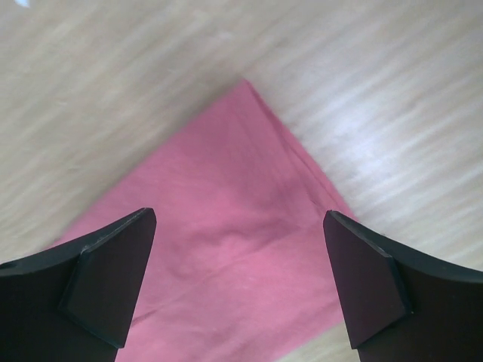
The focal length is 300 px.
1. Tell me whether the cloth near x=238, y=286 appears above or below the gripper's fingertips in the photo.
below
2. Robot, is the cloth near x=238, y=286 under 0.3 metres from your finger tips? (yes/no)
yes
